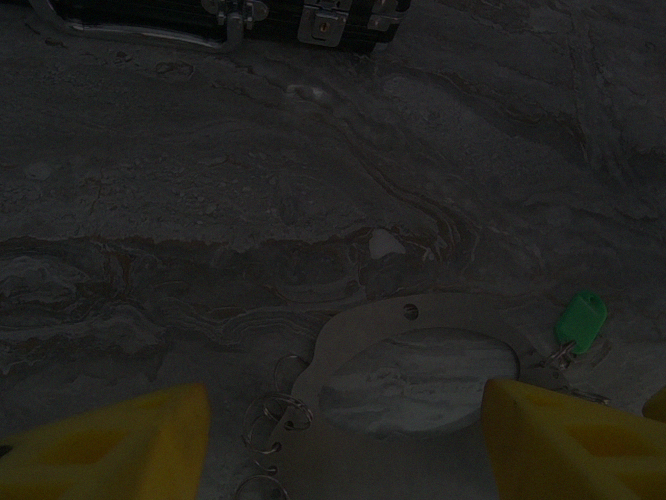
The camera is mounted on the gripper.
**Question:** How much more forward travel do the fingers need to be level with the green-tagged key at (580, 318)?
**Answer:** 136mm

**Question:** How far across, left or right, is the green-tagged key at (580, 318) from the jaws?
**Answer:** 143mm right

